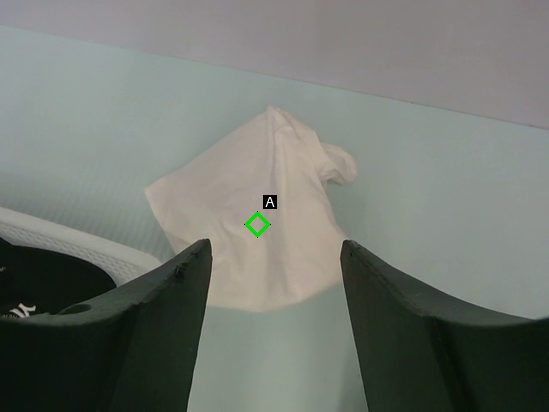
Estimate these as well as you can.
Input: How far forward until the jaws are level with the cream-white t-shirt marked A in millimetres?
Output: 139 mm
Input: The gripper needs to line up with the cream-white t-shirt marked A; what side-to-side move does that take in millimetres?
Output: 18 mm left
